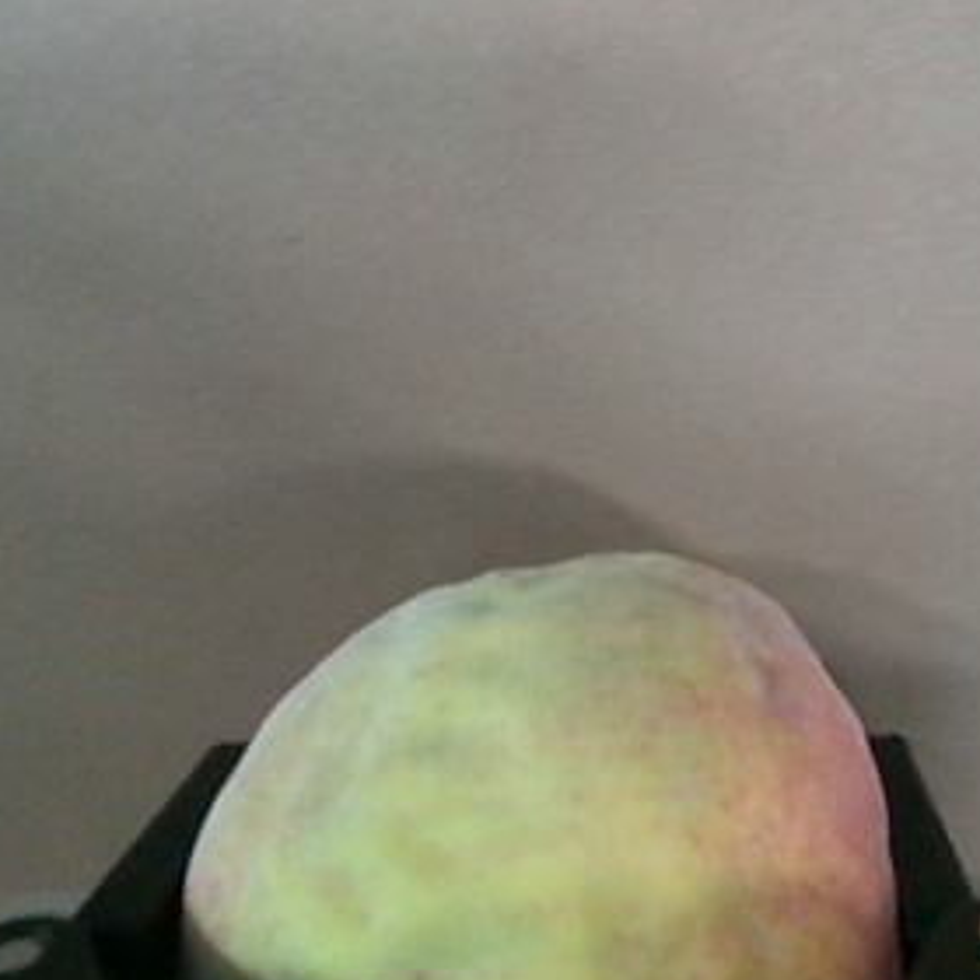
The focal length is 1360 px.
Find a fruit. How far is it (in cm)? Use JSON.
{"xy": [544, 866], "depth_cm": 10.9}
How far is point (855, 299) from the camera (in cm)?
16.5
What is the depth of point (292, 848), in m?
0.116
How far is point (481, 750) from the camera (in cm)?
11.8
